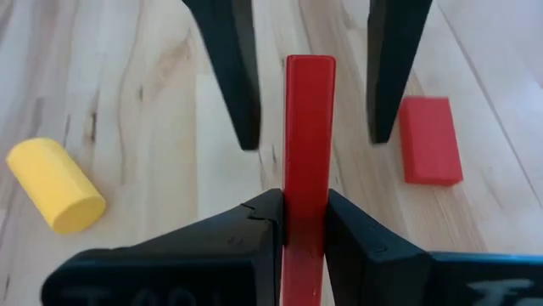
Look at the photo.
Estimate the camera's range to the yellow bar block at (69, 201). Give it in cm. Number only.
15.9

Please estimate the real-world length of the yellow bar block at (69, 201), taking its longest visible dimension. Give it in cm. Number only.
6.7

